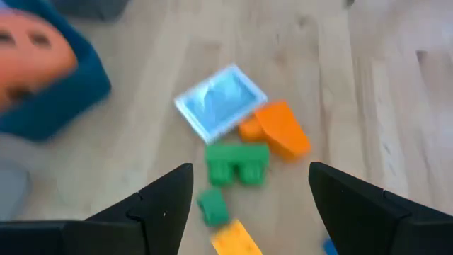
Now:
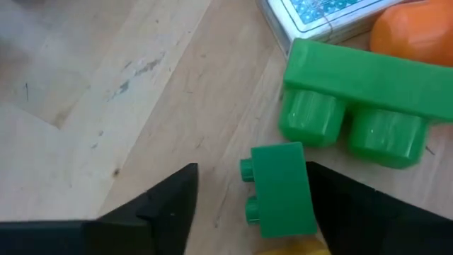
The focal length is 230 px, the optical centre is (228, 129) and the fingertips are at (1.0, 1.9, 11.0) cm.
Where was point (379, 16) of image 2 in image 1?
[239, 127]
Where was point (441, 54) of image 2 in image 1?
[260, 137]
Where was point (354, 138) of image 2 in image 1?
[240, 176]
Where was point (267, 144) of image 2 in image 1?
[206, 189]
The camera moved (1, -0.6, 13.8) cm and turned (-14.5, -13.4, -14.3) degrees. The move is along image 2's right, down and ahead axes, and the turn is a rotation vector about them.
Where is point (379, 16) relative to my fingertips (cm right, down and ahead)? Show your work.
In image 1: (239, 127)
Lens distortion: small
With the camera's turn undone = (239, 127) rotated by (14.5, 13.4, 14.3) degrees = (303, 77)
Parallax in x = 303 − 379 = -76 px
Pixels from centre = 303 − 228 = 75 px
Depth = (focal length × move right − pixels from centre × move ahead) / parallax = (230 × 1 − 75 × 13.8) / (-76) = (230 − 1035) / (-76) = -805 / (-76) = 10.6 cm
Right of the camera ≈ 7.1 cm
Down from the camera ≈ -5.3 cm
From the fingertips = (right, down, depth) − fingertips = (7.1, -5.3, 10.6) − (1.0, 1.9, 11.0) = (6.1, -7.2, -0.4) cm
Would the fingertips close on that exact spot? no
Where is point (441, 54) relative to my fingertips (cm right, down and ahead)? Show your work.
In image 1: (260, 137)
Lens distortion: small
With the camera's turn undone = (260, 137) rotated by (14.5, 13.4, 14.3) degrees = (323, 93)
Parallax in x = 323 − 441 = -118 px
Pixels from centre = 323 − 228 = 95 px
Depth = (focal length × move right − pixels from centre × move ahead) / parallax = (230 × 1 − 95 × 13.8) / (-118) = (230 − 1311) / (-118) = -1081 / (-118) = 9.2 cm
Right of the camera = (x − centre x) × depth / focal length = (441 − 228) × 9.2 / 230 = 8.5 cm
Down from the camera = (y − centre y) × depth / focal length = (54 − 129) × 9.2 / 230 = -3.0 cm
From the fingertips = (right, down, depth) − fingertips = (8.5, -3.0, 9.2) − (1.0, 1.9, 11.0) = (7.5, -4.9, -1.8) cm
Would the fingertips close on that exact spot? no
